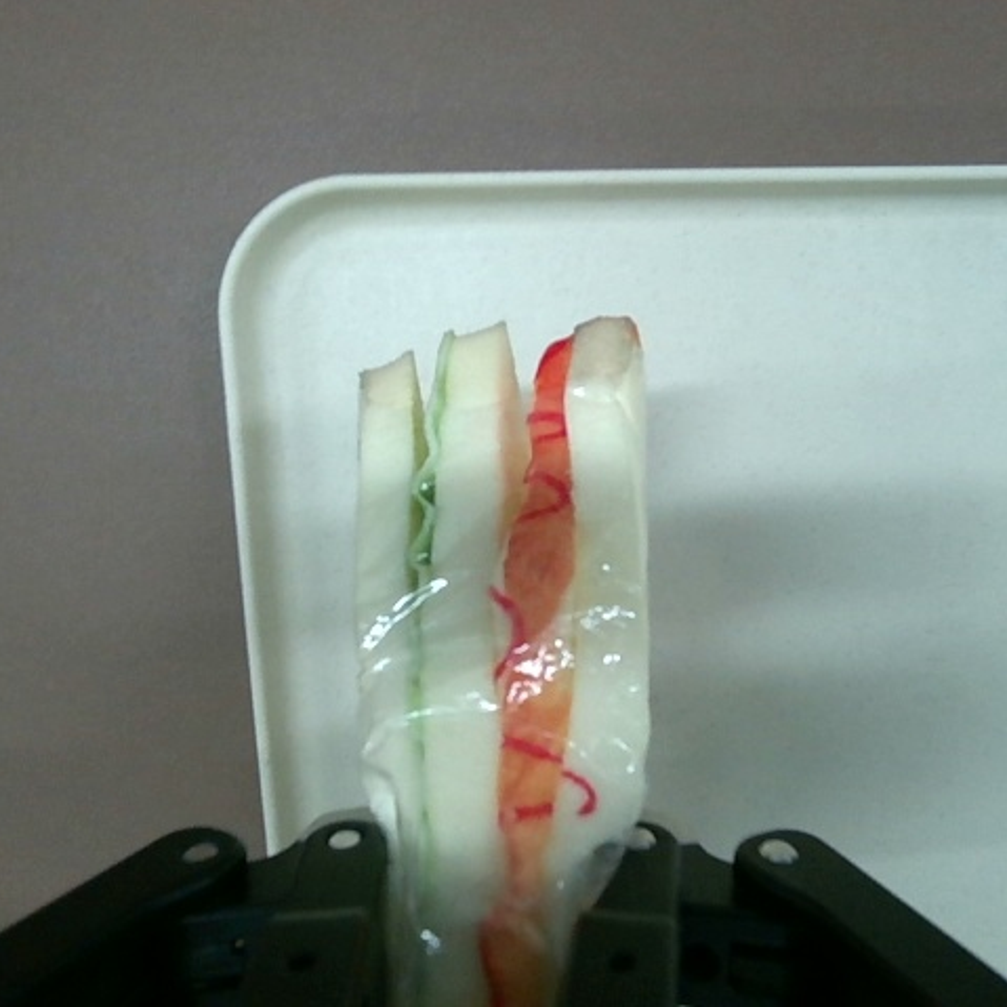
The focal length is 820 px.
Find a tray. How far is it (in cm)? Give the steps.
Location: (947, 417)
Opposite edges: (732, 173), (732, 846)
Apparent span = 846 − 173 = 673 px
Physical span ≈ 18.5 cm
Depth = focal length × physical span / apparent span = 820 × 18.5 / 673 = 22.5 cm
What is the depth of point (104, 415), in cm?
21.3
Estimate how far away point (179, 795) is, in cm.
22.7
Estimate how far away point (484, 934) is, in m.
0.108
